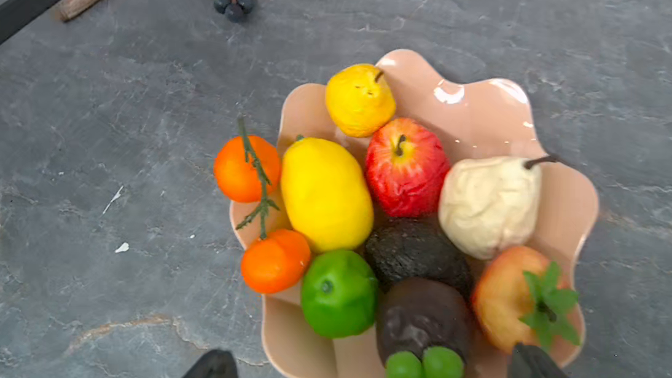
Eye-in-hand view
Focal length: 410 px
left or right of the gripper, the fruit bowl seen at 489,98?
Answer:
right
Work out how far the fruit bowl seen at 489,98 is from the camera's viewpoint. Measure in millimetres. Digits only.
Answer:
343
